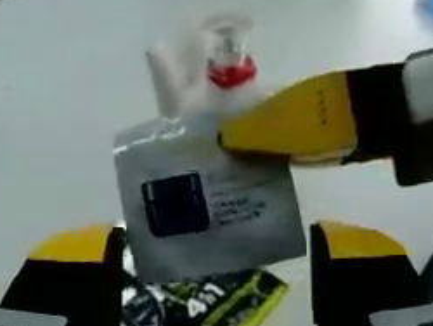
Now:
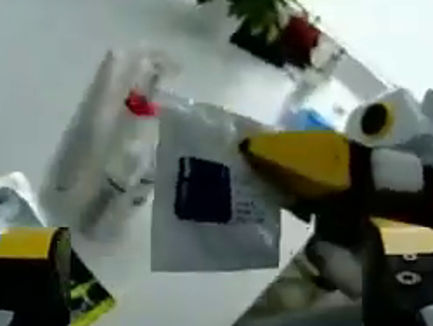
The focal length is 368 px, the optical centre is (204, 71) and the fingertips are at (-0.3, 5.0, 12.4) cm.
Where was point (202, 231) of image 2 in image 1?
[189, 242]
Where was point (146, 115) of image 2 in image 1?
[238, 83]
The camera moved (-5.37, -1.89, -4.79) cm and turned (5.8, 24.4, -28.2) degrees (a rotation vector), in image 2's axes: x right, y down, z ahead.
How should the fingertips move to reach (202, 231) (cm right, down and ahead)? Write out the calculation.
Match in image 1: (189, 242)
Lens distortion: noticeable, but triangulation still works here
Without the rotation = (189, 242) rotated by (-5.8, -24.4, 28.2) degrees = (-97, 246)
Disparity in x = -97 - 202 = -299 px
Pixels from centre = -97 - 204 = -301 px
Depth = (focal length * move right - pixels from centre * move ahead) / disparity = (368 * (-5.37) - (-301) * (-4.79)) / (-299) = (-1976.16 - 1441.79) / (-299) = -3417.95 / (-299) = 11.4 cm
Right of the camera ~ -0.1 cm
Down from the camera ~ 5.3 cm
From the fingertips = (right, down, depth) - fingertips = (-0.1, 5.3, 11.4) - (-0.3, 5.0, 12.4) = (0.2, 0.3, -1.0) cm
Between the fingers? yes
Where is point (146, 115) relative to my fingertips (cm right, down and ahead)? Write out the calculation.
Match in image 1: (238, 83)
Lens distortion: small
Without the rotation = (238, 83) rotated by (-5.8, -24.4, 28.2) degrees = (62, 97)
Disparity in x = 62 - 146 = -84 px
Pixels from centre = 62 - 204 = -142 px
Depth = (focal length * move right - pixels from centre * move ahead) / disparity = (368 * (-5.37) - (-142) * (-4.79)) / (-84) = (-1976.16 - 680.18) / (-84) = -2656.34 / (-84) = 31.6 cm
Right of the camera = (x - centre x) * depth / focal length = (146 - 204) * 31.6 / 368 = -5.0 cm
Down from the camera = (y - centre y) * depth / focal length = (115 - 71) * 31.6 / 368 = 3.8 cm
From the fingertips = (right, down, depth) - fingertips = (-5.0, 3.8, 31.6) - (-0.3, 5.0, 12.4) = (-4.7, -1.2, 19.2) cm
Between the fingers? no
